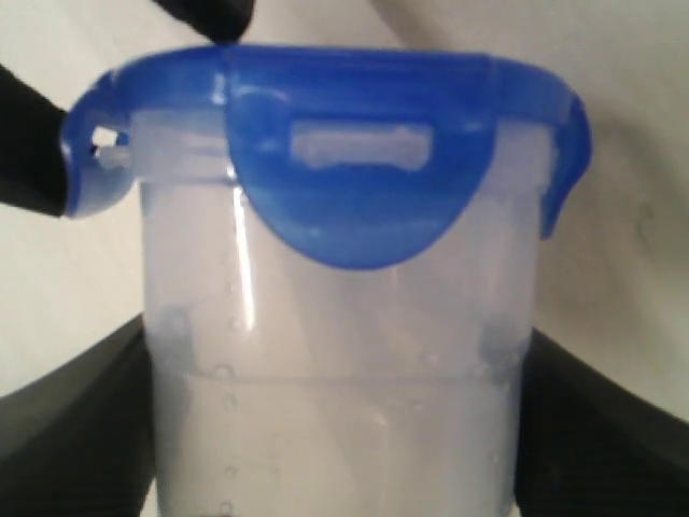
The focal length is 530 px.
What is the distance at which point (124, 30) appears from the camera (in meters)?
0.21

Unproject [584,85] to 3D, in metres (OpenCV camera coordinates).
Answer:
(0.061, -0.038, 0.136)

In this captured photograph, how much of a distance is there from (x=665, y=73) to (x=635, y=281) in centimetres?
5.4

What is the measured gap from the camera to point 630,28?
12.8cm

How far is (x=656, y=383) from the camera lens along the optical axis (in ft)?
0.49

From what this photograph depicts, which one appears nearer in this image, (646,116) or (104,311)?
(646,116)

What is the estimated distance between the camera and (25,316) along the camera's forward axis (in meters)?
0.31

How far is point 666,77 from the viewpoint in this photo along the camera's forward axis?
0.13m

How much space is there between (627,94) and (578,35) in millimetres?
19

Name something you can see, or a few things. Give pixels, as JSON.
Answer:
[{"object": "lid", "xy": [335, 141]}, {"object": "container", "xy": [345, 357]}]

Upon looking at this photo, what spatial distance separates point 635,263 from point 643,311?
14mm

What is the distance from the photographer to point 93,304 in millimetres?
274

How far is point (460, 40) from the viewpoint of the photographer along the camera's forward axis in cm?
14.8

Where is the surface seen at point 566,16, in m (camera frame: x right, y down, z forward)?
(0.056, -0.054, 0.134)

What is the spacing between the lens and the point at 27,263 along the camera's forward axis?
29.5 cm

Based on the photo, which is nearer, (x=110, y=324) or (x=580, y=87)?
(x=580, y=87)
